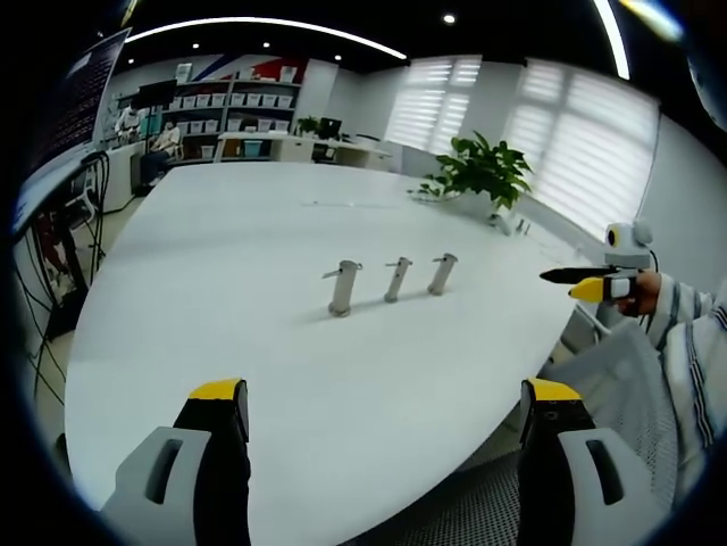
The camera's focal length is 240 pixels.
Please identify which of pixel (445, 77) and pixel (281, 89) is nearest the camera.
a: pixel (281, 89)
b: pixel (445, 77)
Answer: b
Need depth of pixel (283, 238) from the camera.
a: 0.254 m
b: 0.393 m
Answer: b
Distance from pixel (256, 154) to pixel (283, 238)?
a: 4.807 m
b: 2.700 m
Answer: a
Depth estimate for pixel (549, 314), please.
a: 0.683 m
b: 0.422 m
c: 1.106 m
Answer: b
